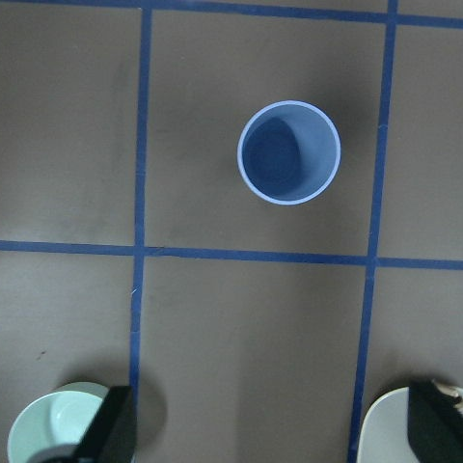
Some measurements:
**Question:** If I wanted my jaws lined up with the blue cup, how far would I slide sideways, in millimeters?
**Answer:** 40 to the right

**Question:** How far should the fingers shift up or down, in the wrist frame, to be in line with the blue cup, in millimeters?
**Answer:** 113 up

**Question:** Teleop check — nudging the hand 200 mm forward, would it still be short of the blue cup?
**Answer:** yes

